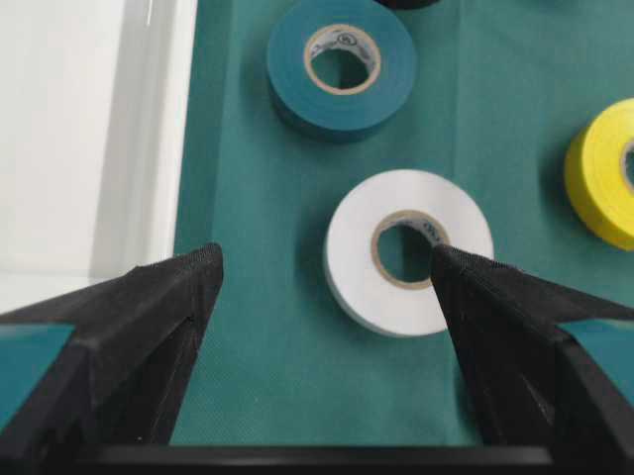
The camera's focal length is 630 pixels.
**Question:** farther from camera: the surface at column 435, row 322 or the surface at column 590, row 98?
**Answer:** the surface at column 590, row 98

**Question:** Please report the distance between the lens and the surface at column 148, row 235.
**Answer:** 247mm

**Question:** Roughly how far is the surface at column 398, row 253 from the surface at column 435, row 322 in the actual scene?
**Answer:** 40mm

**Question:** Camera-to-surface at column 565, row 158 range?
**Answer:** 318mm

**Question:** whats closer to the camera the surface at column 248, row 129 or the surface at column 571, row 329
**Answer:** the surface at column 571, row 329

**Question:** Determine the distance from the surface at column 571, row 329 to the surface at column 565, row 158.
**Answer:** 245mm

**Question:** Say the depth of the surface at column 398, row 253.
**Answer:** 298mm

